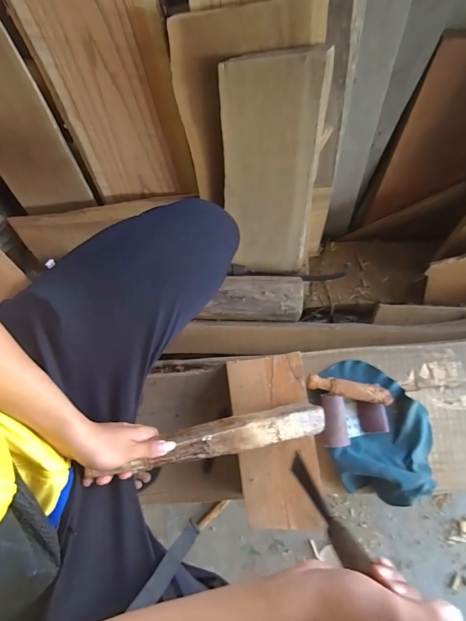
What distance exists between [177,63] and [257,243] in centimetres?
37.1

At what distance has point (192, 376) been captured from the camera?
28.35 inches

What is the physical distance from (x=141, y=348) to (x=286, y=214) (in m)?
0.45

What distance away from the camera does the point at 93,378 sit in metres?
0.41

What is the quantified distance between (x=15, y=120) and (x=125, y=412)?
0.57 m

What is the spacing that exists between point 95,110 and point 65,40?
10.1 centimetres

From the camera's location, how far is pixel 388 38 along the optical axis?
0.56 metres

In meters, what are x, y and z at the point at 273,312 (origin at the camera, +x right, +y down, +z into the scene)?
(0.099, 0.011, 0.786)

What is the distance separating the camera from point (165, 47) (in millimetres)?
500

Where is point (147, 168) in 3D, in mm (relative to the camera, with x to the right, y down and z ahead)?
(-180, -291, 691)

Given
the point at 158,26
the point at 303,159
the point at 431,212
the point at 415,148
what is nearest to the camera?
the point at 158,26

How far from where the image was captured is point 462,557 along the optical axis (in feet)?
3.01

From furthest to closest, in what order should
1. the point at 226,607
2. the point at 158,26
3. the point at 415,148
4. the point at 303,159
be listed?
the point at 415,148 → the point at 303,159 → the point at 158,26 → the point at 226,607

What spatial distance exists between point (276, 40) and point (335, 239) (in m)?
0.63

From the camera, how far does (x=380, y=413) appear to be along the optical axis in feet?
2.22

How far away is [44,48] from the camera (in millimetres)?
524

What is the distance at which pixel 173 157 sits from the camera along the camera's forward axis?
66.5 centimetres

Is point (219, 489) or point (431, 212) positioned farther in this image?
point (431, 212)

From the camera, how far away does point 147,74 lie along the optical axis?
1.748 feet

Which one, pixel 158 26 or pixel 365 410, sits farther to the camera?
pixel 365 410

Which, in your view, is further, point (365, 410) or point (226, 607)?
point (365, 410)

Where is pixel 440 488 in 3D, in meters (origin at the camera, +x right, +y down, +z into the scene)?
(0.452, 0.394, 0.673)
